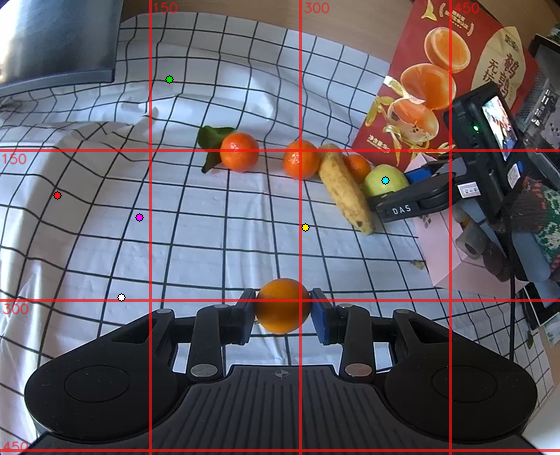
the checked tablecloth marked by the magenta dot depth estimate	8.8 inches
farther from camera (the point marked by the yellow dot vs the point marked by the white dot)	the point marked by the yellow dot
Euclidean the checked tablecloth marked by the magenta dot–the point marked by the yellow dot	6.6 inches
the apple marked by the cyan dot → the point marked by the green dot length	12.8 inches
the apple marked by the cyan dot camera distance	11.4 inches
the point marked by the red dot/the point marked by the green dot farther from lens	the point marked by the green dot
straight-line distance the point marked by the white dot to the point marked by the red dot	5.1 inches
